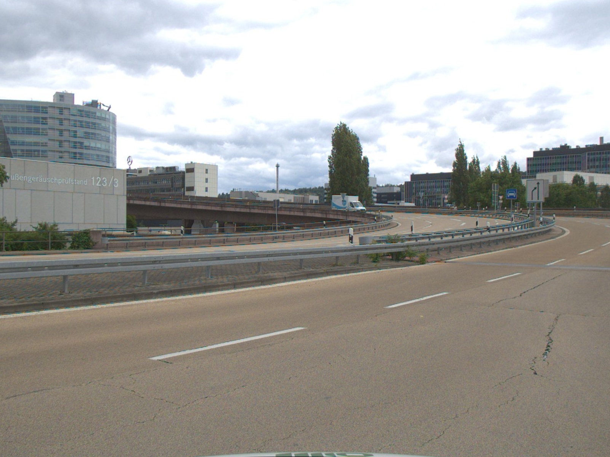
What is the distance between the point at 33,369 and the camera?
6.23m

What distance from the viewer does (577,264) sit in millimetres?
21925

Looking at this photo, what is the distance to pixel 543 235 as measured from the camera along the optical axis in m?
41.0

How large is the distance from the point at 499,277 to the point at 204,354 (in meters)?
12.1

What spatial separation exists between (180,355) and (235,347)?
843 mm

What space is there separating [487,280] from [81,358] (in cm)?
1260

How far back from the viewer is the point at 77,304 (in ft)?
36.9

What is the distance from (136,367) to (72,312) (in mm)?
4255

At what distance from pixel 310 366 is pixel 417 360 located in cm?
129

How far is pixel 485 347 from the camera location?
8.20m

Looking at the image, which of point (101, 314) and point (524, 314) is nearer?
point (101, 314)

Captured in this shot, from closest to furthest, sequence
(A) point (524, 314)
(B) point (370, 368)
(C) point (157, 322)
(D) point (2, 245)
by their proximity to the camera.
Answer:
(B) point (370, 368)
(C) point (157, 322)
(A) point (524, 314)
(D) point (2, 245)

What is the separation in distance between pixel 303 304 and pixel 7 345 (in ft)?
19.2

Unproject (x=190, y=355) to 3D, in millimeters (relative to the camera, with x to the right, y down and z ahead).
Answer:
(-1334, 1412, 7154)

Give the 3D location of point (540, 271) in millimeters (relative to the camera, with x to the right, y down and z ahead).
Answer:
(7385, 1295, 19509)

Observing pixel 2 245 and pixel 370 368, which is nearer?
pixel 370 368

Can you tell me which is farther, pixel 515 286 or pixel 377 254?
pixel 377 254

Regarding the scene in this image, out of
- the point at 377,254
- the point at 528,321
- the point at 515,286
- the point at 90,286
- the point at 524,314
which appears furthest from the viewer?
the point at 377,254

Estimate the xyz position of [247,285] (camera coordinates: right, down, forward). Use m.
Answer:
(-1.42, 1.34, 15.04)

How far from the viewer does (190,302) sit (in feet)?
39.0

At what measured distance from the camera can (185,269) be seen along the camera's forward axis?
56.6ft

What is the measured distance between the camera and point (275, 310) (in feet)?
36.7

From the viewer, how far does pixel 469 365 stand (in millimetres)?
7124
